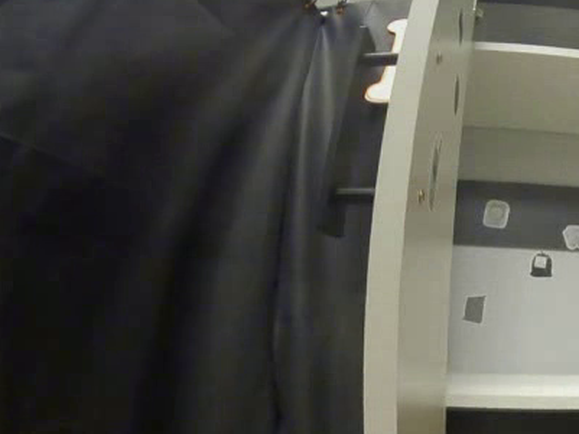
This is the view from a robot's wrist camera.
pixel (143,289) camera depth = 28.0 in
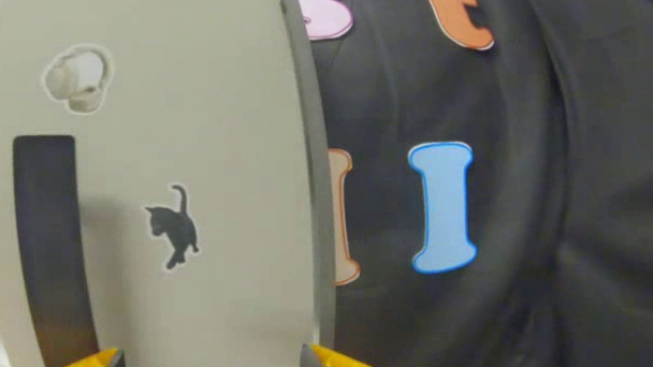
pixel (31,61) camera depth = 5.1 in
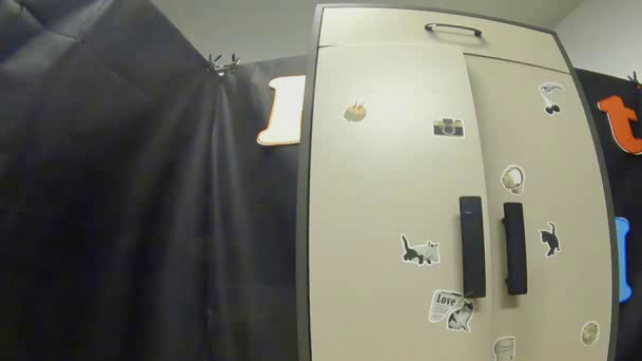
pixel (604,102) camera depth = 37.4 in
